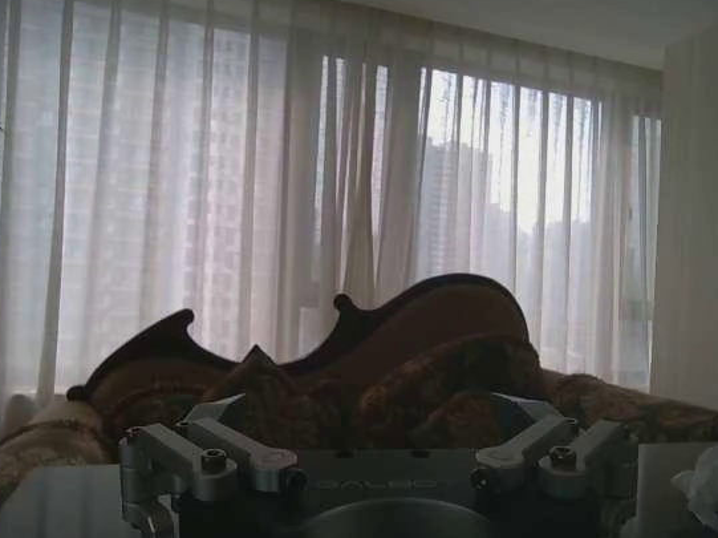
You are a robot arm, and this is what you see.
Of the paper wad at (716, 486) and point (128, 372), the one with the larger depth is point (128, 372).
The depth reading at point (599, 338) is 3.0 m.
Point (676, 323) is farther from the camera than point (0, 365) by 0.3 m.
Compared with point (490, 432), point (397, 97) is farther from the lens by 1.1 m.
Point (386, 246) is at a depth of 2.6 m.
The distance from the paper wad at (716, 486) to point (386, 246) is 2.2 m.
